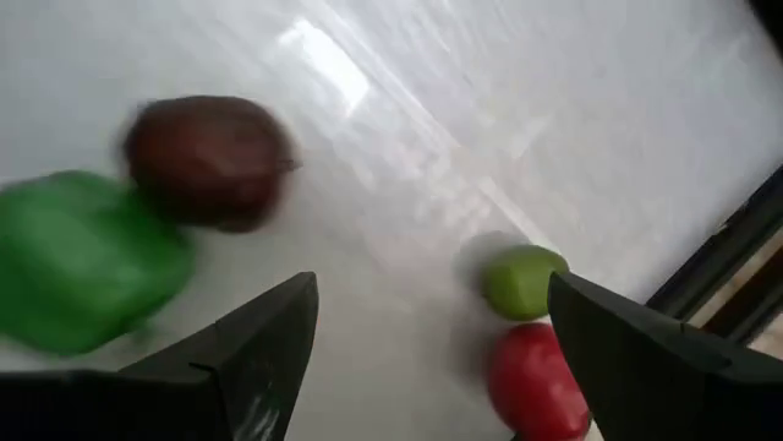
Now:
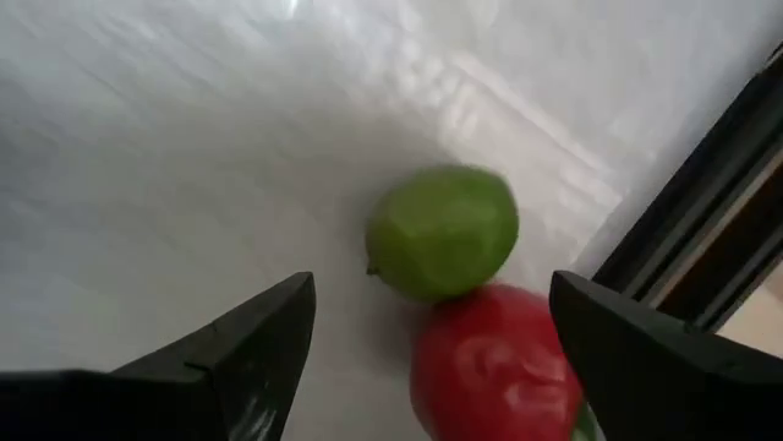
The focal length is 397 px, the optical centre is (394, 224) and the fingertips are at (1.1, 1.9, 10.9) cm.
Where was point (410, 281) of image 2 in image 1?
[508, 302]
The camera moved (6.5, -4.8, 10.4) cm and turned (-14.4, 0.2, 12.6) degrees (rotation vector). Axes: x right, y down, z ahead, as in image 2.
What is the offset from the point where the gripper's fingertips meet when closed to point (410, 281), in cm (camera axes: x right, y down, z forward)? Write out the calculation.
In image 1: (508, 302)
Lens distortion: small
Without the rotation = (508, 302) rotated by (14.4, -0.2, -12.6) degrees = (509, 176)
Shift in y = 176 − 281 = -105 px
Pixels from centre = 176 − 224 = -48 px
Depth = (focal length × move down − pixels from centre × move ahead) ÷ shift = (397 × (-4.8) − (-48) × 10.4) ÷ (-105) = (-1905.6 − (-499.2)) ÷ (-105) = -1406.4 ÷ (-105) = 13.4 cm
Right of the camera = (x − centre x) × depth ÷ focal length = (410 − 394) × 13.4 ÷ 397 = 0.5 cm
Down from the camera = (y − centre y) × depth ÷ focal length = (281 − 224) × 13.4 ÷ 397 = 1.9 cm
From the fingertips = (right, down, depth) − fingertips = (0.5, 1.9, 13.4) − (1.1, 1.9, 10.9) = (-0.6, 0.0, 2.5) cm
Is that point where the fingertips would close? no
